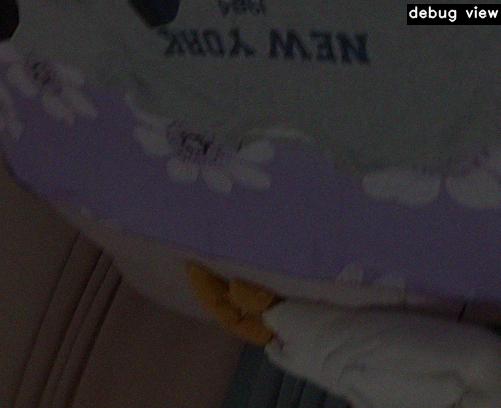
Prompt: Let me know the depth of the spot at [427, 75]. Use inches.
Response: 12 inches

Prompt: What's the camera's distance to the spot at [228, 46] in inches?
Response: 15 inches

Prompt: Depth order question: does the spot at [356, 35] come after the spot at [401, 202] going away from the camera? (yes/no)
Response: No

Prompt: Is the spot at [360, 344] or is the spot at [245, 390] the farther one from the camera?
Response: The spot at [245, 390]

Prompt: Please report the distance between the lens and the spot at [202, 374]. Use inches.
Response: 58 inches

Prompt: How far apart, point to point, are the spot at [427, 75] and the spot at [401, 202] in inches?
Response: 9 inches

